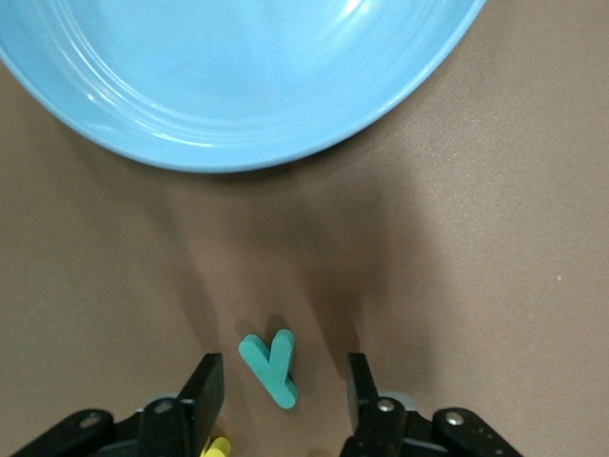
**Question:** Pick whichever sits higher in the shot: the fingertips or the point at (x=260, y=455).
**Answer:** In the shot, the fingertips appear higher than the point at (x=260, y=455).

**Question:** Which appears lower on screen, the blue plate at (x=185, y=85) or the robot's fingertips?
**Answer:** The robot's fingertips are lower in the shot.

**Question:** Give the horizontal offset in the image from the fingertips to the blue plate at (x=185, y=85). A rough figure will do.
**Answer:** I'd say 39mm to the left.

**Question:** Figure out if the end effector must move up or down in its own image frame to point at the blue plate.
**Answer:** Up, in the camera frame.

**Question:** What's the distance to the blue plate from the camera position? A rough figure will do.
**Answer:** Depth: 147mm.

